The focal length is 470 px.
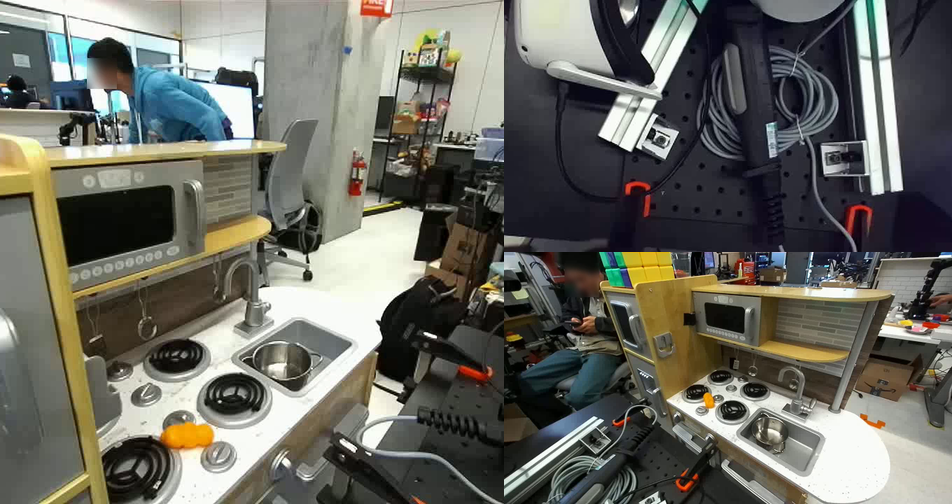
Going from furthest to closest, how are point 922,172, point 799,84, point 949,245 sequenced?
point 922,172 > point 799,84 > point 949,245

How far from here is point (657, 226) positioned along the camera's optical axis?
539 millimetres

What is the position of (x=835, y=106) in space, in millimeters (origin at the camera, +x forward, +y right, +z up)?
(578, 129, 23)

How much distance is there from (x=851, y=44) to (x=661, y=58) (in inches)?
9.33

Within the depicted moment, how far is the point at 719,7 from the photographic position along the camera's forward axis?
0.538 meters

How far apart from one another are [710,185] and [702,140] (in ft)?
0.177

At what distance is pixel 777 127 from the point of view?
0.576m

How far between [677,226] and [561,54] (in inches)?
9.26

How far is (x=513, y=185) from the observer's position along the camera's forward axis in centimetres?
50.3

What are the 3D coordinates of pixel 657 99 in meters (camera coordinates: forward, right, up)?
(0.498, -0.076, 0.028)

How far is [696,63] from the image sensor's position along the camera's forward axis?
0.545 metres

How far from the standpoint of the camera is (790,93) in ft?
1.898

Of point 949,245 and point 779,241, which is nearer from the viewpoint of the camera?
point 949,245

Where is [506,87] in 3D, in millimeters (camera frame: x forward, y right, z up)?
(502, -245, 43)

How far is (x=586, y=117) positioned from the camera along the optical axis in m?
0.524

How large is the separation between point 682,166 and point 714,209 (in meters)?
0.065

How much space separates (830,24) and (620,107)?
0.902ft

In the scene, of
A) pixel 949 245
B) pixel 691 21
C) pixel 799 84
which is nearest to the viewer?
pixel 949 245

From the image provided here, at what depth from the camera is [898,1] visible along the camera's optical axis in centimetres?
64.4

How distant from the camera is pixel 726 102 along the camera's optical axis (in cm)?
53.7

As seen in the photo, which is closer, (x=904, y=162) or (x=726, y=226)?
(x=726, y=226)

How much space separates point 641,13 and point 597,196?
0.213 meters

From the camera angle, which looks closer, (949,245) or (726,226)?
(949,245)
